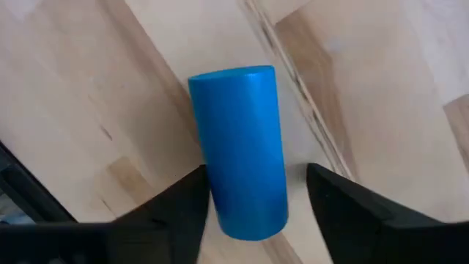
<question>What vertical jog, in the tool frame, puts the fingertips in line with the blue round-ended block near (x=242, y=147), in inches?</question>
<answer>up: 0.9 inches</answer>
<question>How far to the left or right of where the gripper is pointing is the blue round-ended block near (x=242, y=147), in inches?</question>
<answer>left: 0.4 inches</answer>
